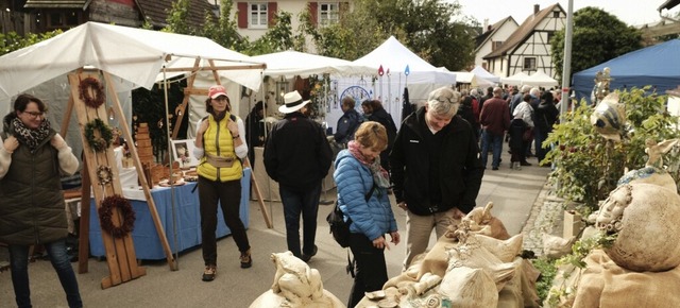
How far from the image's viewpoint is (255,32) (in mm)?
31703

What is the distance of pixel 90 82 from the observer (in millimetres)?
4871

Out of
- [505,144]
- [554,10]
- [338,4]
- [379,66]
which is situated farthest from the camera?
[554,10]

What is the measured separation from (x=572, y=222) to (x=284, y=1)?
94.8 feet

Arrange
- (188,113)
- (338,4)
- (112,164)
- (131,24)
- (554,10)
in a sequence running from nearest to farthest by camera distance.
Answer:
(112,164)
(188,113)
(131,24)
(338,4)
(554,10)

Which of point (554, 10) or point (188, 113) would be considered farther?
point (554, 10)

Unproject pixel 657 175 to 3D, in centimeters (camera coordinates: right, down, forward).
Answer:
(176, 12, 299)

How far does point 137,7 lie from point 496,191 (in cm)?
1066

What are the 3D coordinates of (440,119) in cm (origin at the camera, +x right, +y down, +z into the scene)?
(67, -23, 360)

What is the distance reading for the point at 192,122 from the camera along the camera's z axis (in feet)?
31.6

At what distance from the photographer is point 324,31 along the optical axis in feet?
50.6

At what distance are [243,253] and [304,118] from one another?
1.47 m

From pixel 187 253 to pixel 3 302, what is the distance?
181 cm

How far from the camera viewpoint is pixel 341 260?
5.62 meters

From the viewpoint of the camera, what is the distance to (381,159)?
8633 mm

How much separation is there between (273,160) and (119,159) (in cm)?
171

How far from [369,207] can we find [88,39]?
119 inches

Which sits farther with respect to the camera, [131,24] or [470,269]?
[131,24]

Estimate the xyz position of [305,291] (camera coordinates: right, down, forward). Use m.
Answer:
(-0.14, 0.56, 2.21)

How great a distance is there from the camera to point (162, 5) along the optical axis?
16.0m

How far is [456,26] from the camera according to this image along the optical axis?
116ft

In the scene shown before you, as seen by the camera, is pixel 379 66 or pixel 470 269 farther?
pixel 379 66

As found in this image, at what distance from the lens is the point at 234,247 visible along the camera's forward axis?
6.06 m
